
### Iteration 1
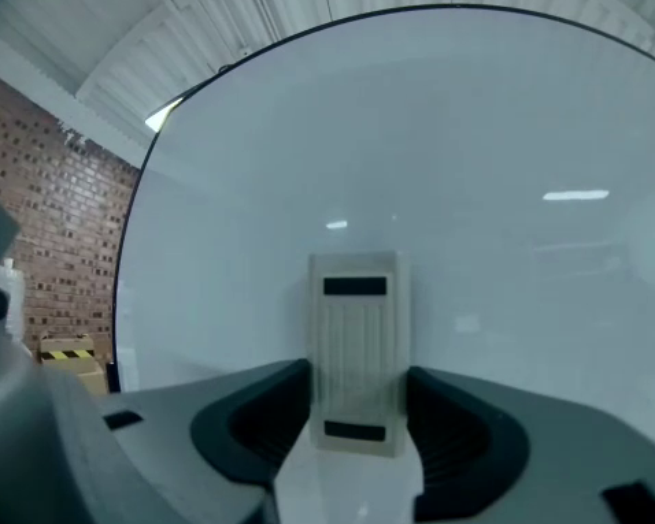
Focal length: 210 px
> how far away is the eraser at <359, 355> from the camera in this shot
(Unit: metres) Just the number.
0.091

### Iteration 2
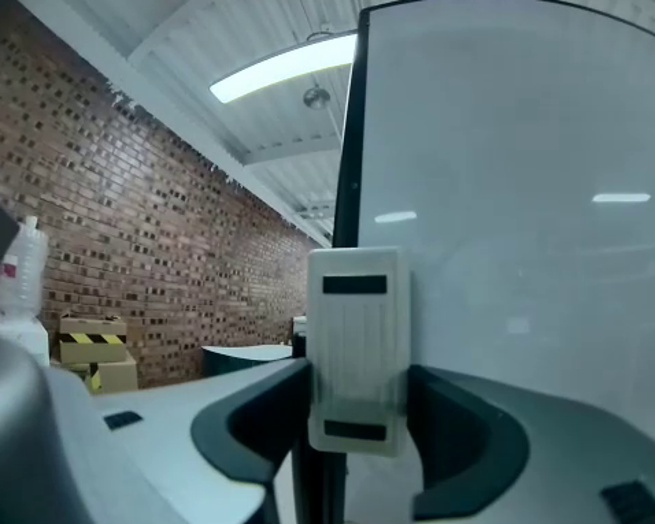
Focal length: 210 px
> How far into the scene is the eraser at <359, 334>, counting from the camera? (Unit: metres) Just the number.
0.091
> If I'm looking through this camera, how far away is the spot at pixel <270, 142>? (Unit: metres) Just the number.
2.331
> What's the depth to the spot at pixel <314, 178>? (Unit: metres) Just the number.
3.060
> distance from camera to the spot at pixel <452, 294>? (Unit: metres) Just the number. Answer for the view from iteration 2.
0.107

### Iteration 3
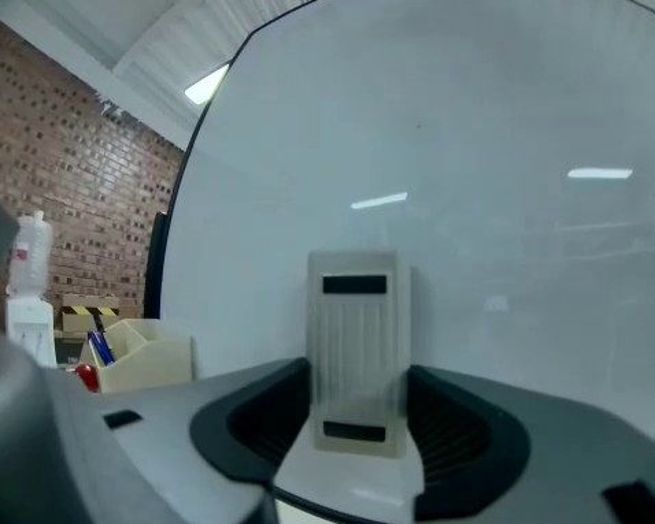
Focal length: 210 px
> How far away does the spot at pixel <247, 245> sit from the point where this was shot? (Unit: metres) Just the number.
0.178
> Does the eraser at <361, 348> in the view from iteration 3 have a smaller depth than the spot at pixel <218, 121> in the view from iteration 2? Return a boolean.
true

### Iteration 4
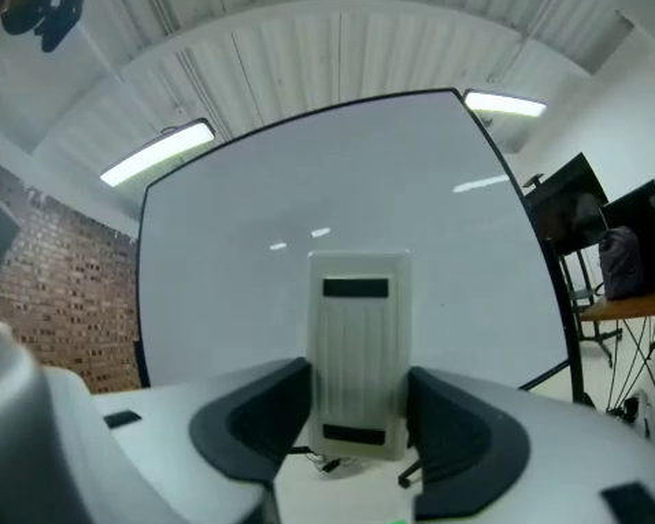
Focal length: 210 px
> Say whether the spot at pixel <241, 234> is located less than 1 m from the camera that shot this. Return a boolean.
true
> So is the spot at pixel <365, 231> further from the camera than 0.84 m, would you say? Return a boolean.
false
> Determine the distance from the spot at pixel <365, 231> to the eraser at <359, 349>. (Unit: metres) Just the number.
0.412
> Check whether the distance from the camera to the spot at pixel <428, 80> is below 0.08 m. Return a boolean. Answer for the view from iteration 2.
false
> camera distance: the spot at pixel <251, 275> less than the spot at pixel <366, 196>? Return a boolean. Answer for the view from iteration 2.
false
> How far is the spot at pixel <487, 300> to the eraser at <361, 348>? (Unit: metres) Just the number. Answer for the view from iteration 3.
0.072
